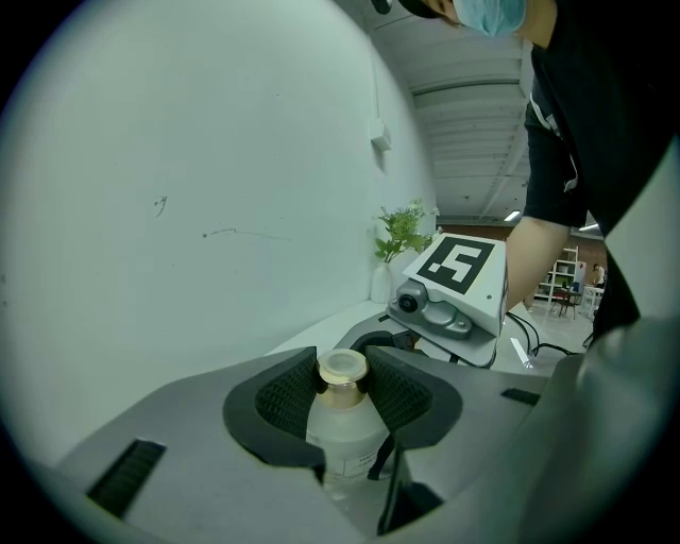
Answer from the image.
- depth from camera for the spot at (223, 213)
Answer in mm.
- 190 millimetres
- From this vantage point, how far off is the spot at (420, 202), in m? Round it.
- 0.43 metres
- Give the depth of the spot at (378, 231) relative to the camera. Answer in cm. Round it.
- 57 centimetres
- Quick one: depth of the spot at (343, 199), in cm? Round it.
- 39 centimetres
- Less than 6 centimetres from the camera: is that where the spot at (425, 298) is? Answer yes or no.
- no
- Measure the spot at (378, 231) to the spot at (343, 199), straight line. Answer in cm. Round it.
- 22 centimetres
